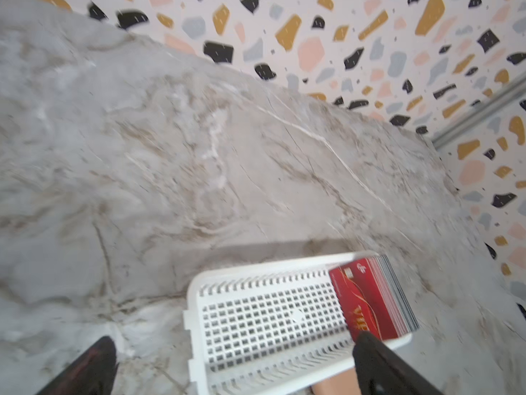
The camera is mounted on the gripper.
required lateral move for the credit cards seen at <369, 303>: Right.
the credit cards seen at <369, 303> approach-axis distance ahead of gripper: 14.7 centimetres.
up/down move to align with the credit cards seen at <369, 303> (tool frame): 13.5 centimetres down.
